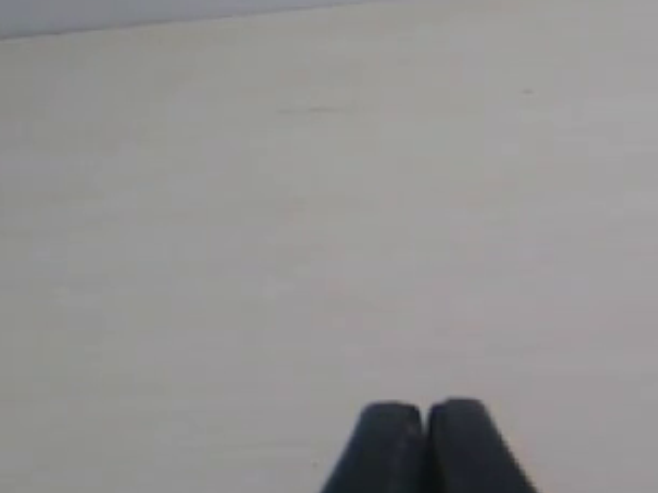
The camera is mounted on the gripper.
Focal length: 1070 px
Question: Can you tell if point (183, 103) is closer to the camera than point (1, 233)? (Y/N)
Answer: N

Question: How far away does point (554, 16) sit from the point where this was shot? Answer in a sentence.
Answer: Its depth is about 624 mm.

Question: Could you tell me how far apart point (183, 103) and point (554, 16) really are? Tell me briefly.
Answer: Roughly 224 mm in a straight line.

Question: depth of point (242, 170)
Tell me briefly.
Answer: Depth: 527 mm.

